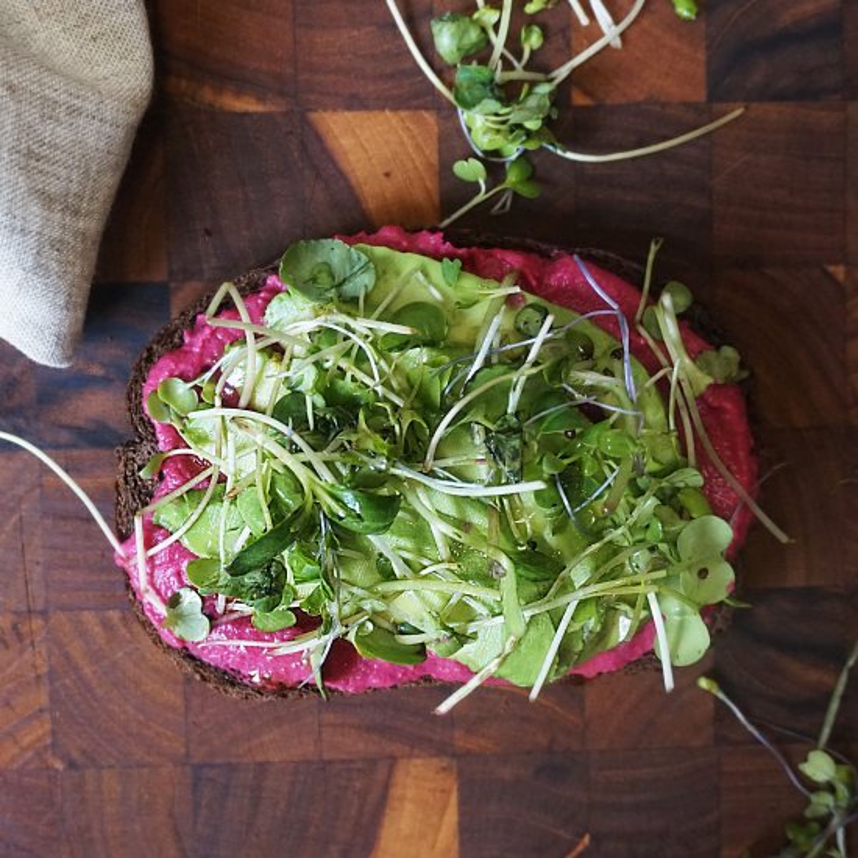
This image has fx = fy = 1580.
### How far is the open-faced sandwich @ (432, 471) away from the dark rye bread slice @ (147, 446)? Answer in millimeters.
67 mm

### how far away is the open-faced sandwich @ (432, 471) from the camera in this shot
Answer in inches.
11.6 in

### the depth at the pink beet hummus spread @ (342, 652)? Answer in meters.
0.320 m

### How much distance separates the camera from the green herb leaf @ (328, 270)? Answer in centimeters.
30.3 cm

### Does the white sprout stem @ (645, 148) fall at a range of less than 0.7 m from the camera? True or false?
true

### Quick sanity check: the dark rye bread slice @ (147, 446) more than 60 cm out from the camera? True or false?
false

